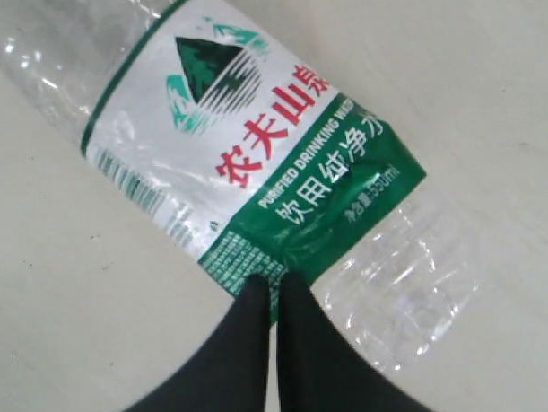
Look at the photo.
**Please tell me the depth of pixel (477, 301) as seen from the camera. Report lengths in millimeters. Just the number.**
171

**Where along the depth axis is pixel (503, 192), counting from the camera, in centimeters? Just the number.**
15.9

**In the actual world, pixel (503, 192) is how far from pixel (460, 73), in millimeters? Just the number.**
45

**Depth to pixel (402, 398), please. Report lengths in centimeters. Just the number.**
6.6

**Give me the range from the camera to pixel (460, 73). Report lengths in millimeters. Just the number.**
152

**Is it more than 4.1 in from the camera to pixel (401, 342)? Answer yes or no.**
Yes.

